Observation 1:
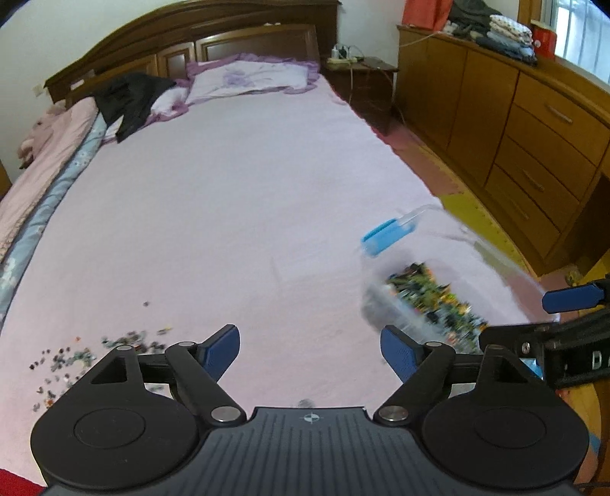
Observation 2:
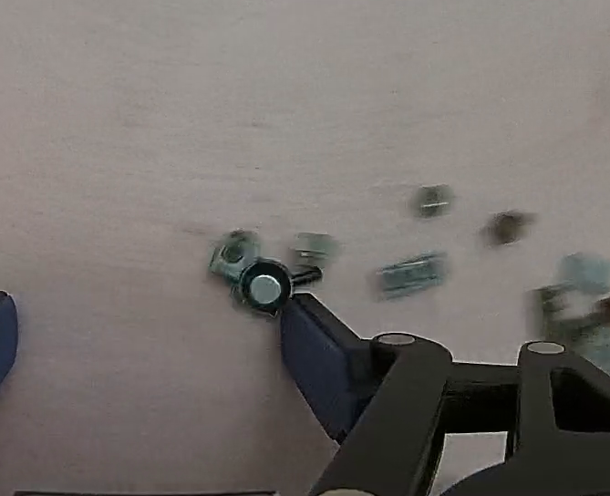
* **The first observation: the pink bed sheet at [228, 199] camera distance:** 0.69 m
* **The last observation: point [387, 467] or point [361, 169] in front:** point [387, 467]
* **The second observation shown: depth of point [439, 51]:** 0.21 m
